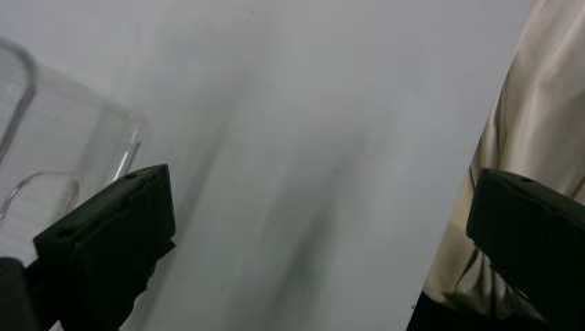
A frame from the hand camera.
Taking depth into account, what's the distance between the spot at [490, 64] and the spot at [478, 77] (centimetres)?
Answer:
~1.2cm
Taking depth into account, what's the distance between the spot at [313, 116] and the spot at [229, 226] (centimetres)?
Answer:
~7.7cm
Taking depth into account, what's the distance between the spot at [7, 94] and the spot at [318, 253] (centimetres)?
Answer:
~18.6cm
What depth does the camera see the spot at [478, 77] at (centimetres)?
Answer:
Depth: 17.6cm.
